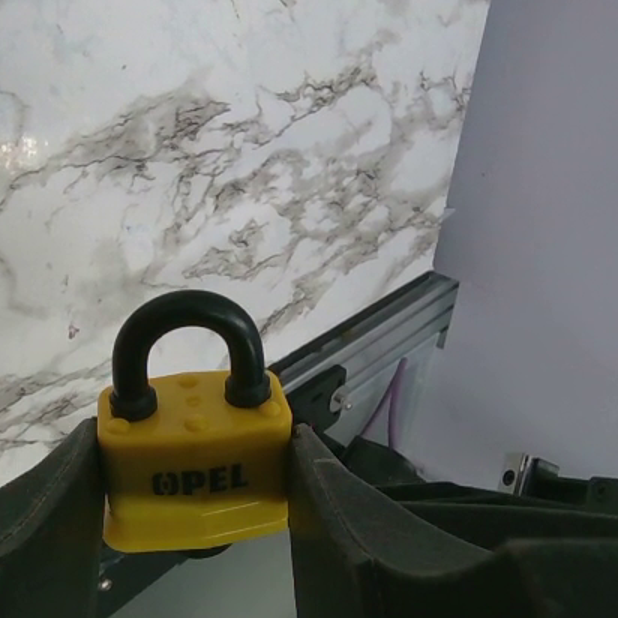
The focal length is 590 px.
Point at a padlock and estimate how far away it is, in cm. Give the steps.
Location: (194, 444)
Edges: (98, 421), (290, 421)
Apparent size = 290 - 98 = 192 px
Actual size: about 4.3 cm
Depth = focal length * actual size / apparent size = 590 * 4.3 / 192 = 13.2 cm
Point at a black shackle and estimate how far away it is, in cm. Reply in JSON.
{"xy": [180, 309], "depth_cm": 12.1}
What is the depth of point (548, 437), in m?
0.664
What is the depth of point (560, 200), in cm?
54.6
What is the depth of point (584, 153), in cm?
51.4
